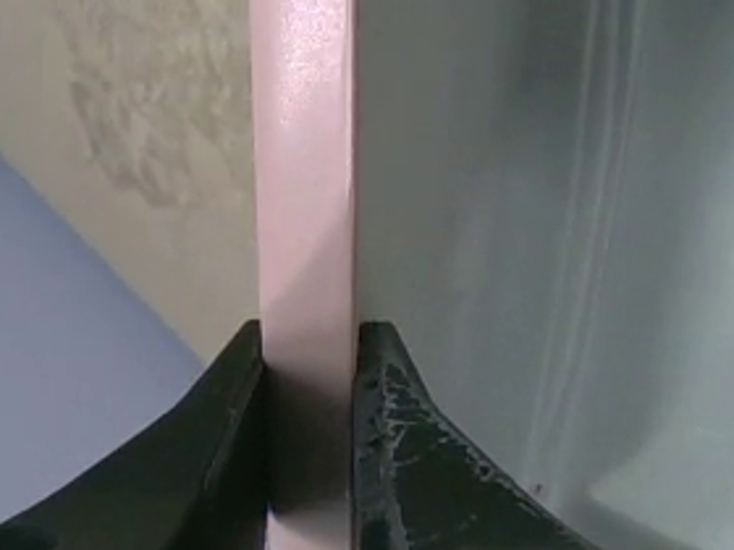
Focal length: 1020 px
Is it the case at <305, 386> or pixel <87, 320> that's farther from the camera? pixel <87, 320>
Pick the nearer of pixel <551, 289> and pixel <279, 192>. pixel <279, 192>
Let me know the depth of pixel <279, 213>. approximately 0.115m
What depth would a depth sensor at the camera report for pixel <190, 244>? approximately 0.458m
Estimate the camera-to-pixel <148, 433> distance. approximately 0.101m
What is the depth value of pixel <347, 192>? approximately 0.110m
